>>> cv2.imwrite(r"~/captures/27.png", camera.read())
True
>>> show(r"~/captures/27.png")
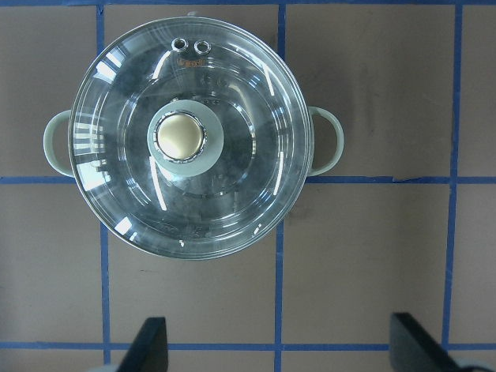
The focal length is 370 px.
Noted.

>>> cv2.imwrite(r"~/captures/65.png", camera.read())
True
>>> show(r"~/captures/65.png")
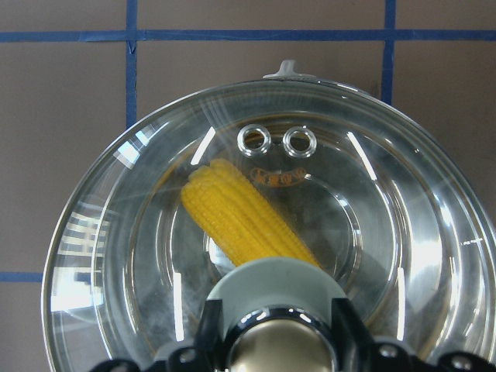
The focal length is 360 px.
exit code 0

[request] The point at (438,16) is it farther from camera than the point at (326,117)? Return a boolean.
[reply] true
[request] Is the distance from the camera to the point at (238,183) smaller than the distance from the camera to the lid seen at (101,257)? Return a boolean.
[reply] false
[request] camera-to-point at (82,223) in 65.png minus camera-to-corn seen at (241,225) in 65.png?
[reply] about -4.3 cm
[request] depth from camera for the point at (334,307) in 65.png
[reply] about 14.9 cm
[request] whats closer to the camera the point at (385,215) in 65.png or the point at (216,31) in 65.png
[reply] the point at (385,215) in 65.png
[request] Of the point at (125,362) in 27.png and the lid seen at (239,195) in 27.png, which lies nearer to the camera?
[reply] the point at (125,362) in 27.png
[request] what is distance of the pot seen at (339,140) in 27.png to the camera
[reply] about 36.5 cm
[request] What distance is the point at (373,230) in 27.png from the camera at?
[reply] about 50.4 cm
